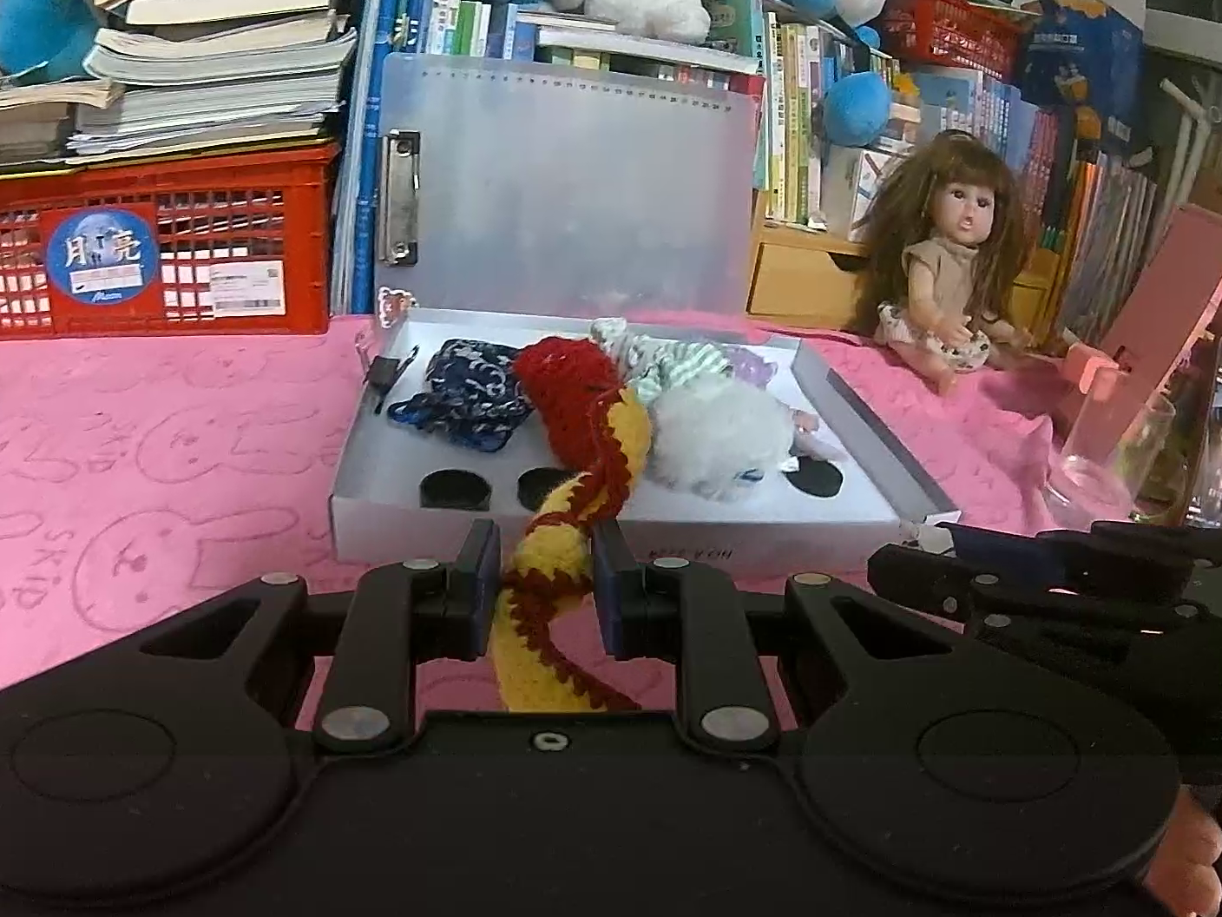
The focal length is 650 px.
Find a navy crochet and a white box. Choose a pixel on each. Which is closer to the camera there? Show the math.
Navy crochet: at (466, 388), depth ≈ 36.5 cm
White box: at (726, 540), depth ≈ 26.7 cm
Comparison: 26.7 < 36.5
Answer: white box
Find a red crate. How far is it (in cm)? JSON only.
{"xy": [128, 249], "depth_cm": 42.4}
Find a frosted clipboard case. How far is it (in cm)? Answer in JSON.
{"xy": [579, 197], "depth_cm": 51.3}
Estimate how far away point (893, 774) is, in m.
0.047
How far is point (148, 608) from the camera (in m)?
0.217
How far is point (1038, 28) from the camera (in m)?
0.634
